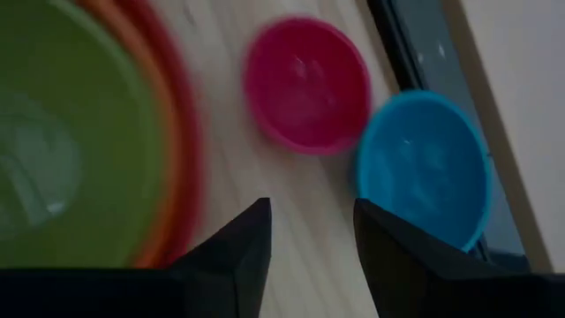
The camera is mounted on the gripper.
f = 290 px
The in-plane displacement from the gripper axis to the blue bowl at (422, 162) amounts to 5 inches to the right and 2 inches down.
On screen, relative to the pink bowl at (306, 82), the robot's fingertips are lower.
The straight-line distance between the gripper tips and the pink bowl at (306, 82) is 8 inches.
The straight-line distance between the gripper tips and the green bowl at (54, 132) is 8 inches.
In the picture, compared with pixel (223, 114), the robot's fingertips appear lower.
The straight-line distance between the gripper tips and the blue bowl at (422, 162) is 9 inches.
